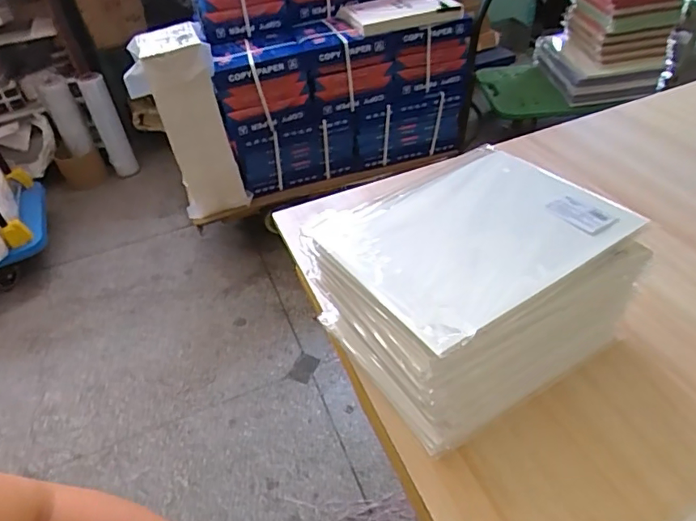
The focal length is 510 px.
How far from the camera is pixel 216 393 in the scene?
154.1cm

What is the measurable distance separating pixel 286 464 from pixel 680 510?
42.47 inches

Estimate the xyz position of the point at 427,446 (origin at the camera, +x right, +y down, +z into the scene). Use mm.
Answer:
(75, 175, 484)

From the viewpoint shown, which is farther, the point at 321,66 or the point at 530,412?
the point at 321,66

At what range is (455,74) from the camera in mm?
1834

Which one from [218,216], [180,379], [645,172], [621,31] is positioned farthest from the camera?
[621,31]

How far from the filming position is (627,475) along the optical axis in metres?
0.461

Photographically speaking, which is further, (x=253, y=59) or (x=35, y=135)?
(x=35, y=135)

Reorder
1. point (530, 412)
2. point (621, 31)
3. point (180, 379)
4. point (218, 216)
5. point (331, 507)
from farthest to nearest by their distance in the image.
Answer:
point (621, 31) → point (218, 216) → point (180, 379) → point (331, 507) → point (530, 412)

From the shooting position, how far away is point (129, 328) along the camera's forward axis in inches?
71.71

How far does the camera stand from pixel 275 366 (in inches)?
62.51

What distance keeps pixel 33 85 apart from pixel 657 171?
255.5 centimetres

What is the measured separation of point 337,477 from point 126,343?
3.018ft

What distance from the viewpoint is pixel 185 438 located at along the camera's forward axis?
1445mm

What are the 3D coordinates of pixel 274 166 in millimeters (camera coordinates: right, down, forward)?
(-264, -339, 1852)

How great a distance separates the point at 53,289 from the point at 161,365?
615 millimetres

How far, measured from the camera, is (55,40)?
2.287 metres

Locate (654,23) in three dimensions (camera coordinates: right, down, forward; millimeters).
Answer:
(1195, -927, 2008)

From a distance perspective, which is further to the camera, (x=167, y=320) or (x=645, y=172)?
(x=167, y=320)

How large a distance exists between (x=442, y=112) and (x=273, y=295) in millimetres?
920

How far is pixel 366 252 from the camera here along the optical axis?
479 millimetres

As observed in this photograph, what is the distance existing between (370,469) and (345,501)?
9.9 centimetres

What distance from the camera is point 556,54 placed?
2.391 meters
